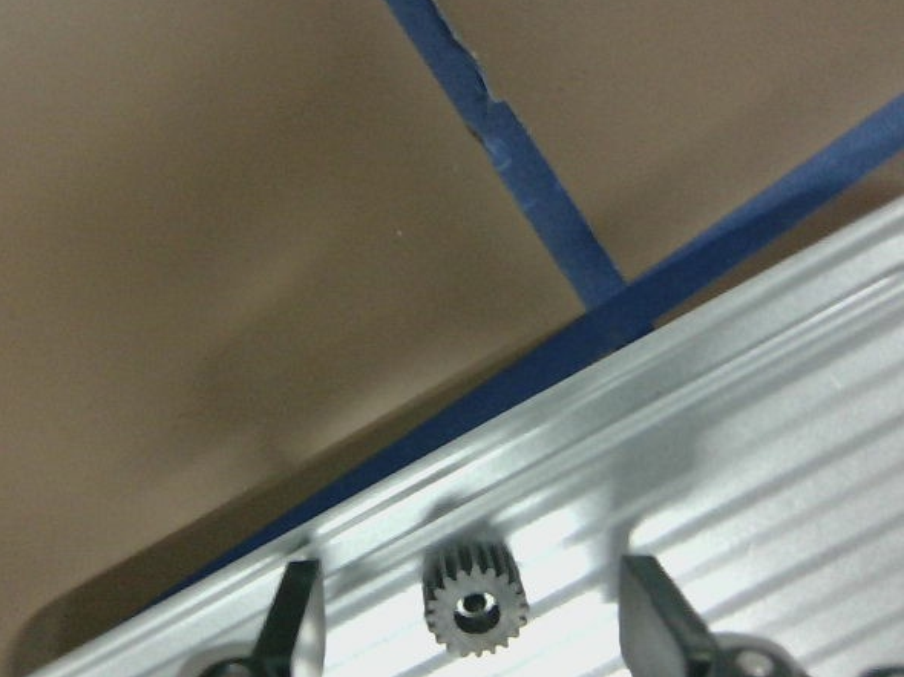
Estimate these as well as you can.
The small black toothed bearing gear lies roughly 0.011 m from the fingertips.
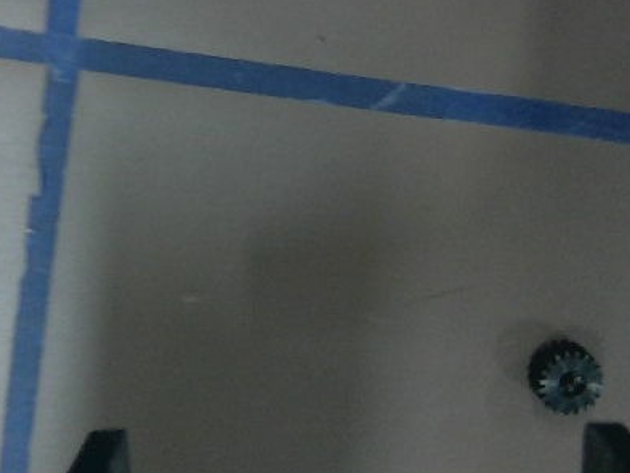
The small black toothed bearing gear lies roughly 0.103 m from the fingertips.
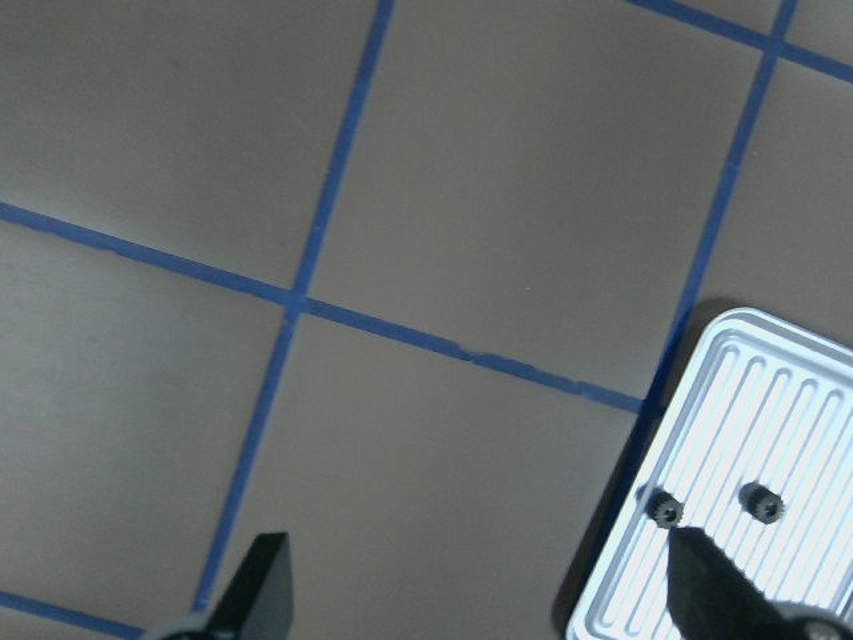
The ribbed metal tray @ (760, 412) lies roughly 0.320 m from the fingertips.
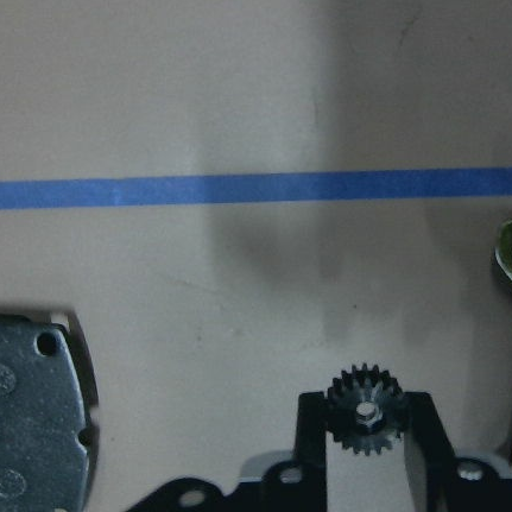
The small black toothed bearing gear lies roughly 0.010 m from the fingertips.
